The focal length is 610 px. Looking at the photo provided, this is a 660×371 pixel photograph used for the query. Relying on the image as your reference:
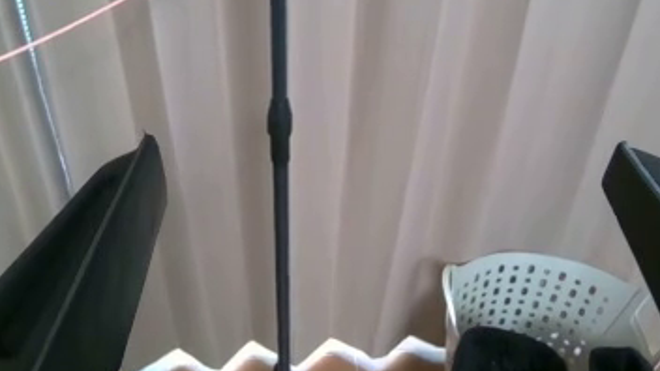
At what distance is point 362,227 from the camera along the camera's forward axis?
4.162 ft

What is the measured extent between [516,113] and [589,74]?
0.138 m

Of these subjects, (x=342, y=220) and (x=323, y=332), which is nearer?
(x=342, y=220)

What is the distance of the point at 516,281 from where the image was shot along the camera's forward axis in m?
1.404

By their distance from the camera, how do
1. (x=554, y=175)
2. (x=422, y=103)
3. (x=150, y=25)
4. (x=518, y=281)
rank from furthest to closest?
(x=518, y=281)
(x=554, y=175)
(x=422, y=103)
(x=150, y=25)

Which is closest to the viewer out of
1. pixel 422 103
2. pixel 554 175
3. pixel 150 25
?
pixel 150 25

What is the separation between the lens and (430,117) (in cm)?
107.1

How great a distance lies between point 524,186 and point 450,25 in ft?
1.320

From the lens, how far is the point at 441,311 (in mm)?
1448

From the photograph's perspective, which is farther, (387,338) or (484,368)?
(387,338)

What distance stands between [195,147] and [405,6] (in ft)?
1.416

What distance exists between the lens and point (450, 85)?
104.7 centimetres

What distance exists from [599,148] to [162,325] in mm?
997

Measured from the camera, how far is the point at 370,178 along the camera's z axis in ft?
3.890

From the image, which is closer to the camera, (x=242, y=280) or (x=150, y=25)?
(x=150, y=25)

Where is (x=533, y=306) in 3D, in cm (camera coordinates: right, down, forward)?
(48.5, 28.8, 143.2)

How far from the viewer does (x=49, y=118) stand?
3.227 feet

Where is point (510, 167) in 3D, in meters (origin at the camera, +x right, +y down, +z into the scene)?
(0.350, -0.034, 1.170)

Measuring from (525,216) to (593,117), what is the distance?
263 mm

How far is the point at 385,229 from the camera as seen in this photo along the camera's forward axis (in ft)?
4.062

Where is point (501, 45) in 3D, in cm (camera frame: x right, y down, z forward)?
(28.4, -23.1, 100.2)

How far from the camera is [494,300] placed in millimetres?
1421

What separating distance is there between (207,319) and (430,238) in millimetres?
512
